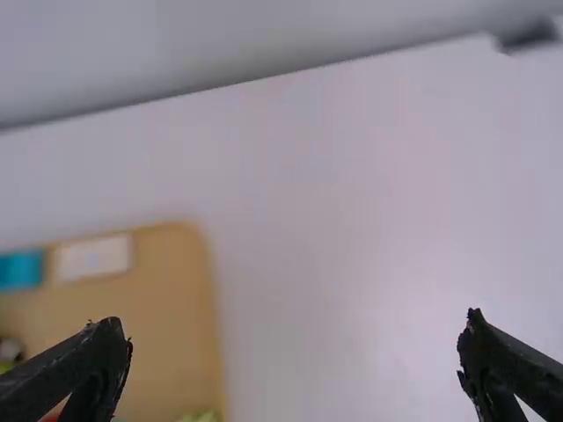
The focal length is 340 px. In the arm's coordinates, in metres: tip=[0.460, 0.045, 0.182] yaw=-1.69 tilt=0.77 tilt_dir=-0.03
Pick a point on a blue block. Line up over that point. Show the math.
Blue block: pixel (18, 270)
Spot straight below the gripper: (313, 327)
Error right in the picture ~ -0.255 m
Error up in the picture ~ 0.049 m
Picture right, in the arm's axes = (cos(yaw), sin(yaw)) = (cos(-1.69), sin(-1.69)) = (-0.119, -0.993)
Picture up, in the arm's axes = (-sin(yaw), cos(yaw)) = (0.993, -0.119)
Move = error right * picture right + error up * picture up = -0.255 * (-0.119, -0.993) + 0.049 * (0.993, -0.119) = (0.079, 0.247) m
Goal = tip + move = (0.460, 0.045) + (0.079, 0.247) = (0.539, 0.292) m
Distance to move = sqrt(0.079**2 + 0.247**2) = 0.259 m
Lined up before moving (within 0.02 m)? 0.259 >= 0.02, so no
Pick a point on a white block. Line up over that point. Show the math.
White block: pixel (91, 257)
Spot straight below the gripper: (313, 327)
Error right in the picture ~ -0.197 m
Error up in the picture ~ 0.061 m
Picture right, in the arm's axes = (cos(yaw), sin(yaw)) = (cos(-1.69), sin(-1.69)) = (-0.119, -0.993)
Picture up, in the arm's axes = (-sin(yaw), cos(yaw)) = (0.993, -0.119)
Move = error right * picture right + error up * picture up = -0.197 * (-0.119, -0.993) + 0.061 * (0.993, -0.119) = (0.084, 0.188) m
Goal = tip + move = (0.460, 0.045) + (0.084, 0.188) = (0.544, 0.233) m
Distance to move = sqrt(0.084**2 + 0.188**2) = 0.206 m
Lined up before moving (within 0.02 m)? 0.206 >= 0.02, so no
